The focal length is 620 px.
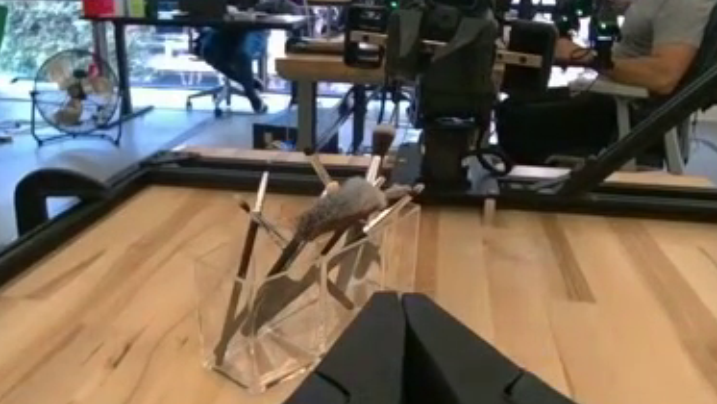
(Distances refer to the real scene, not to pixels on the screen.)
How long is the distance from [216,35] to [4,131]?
5.654 feet

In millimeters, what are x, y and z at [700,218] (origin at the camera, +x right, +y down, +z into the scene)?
(389, 19, 711)

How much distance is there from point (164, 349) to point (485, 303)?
260 millimetres

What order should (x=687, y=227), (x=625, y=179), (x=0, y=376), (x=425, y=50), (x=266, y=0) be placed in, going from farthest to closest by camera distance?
(x=266, y=0) > (x=625, y=179) > (x=687, y=227) > (x=425, y=50) > (x=0, y=376)

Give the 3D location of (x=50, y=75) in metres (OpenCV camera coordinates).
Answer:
(-2.175, -0.888, 4.359)

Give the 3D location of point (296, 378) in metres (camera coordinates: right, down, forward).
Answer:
(-0.042, 0.120, 0.422)

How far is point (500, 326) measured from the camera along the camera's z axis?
19.25 inches

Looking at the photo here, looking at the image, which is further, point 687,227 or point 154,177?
point 154,177

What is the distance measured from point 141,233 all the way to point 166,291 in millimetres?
144

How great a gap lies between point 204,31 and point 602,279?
3851mm

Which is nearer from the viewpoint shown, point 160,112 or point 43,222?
point 43,222

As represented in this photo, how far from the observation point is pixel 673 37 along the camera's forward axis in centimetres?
192.8

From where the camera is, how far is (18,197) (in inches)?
27.10

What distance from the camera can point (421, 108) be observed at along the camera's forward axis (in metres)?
0.665

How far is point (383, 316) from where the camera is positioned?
9.4cm

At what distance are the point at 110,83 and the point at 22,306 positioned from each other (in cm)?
423.3

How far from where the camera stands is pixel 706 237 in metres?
0.669

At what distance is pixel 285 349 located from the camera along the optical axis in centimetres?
44.8

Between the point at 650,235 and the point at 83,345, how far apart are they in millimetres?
566

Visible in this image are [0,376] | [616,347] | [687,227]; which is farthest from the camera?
[687,227]

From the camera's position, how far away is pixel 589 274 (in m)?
0.580

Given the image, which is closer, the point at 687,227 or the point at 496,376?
the point at 496,376

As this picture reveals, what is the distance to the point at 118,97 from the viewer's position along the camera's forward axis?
14.388 feet
